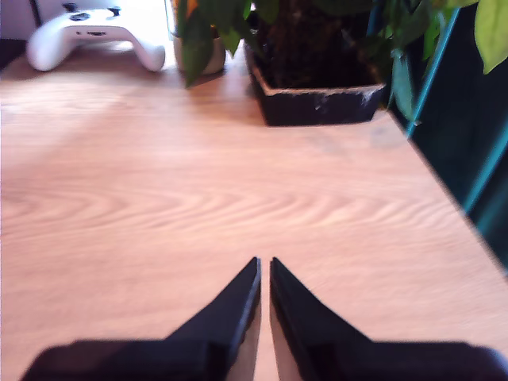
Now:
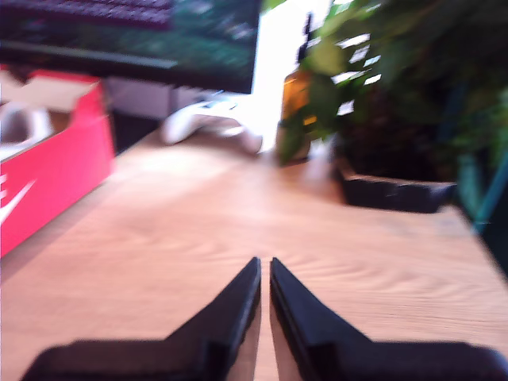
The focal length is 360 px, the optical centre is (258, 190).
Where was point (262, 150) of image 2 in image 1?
[165, 66]
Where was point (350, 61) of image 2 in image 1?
out of view
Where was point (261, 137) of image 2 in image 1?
[162, 49]
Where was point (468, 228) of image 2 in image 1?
[403, 133]
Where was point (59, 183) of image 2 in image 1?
out of view
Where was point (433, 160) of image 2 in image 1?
[363, 59]
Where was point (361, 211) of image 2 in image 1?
[288, 131]
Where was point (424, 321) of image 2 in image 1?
[362, 253]
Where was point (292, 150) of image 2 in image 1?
[198, 64]
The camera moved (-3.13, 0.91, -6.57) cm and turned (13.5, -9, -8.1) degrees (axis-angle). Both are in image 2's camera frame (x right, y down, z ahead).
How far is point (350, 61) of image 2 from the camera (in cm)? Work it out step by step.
Match in image 1: out of view, so can't triangulate
Depth ≈ 37.9 cm
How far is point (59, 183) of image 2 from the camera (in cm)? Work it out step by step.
Match in image 1: out of view, so can't triangulate
Depth ≈ 35.5 cm
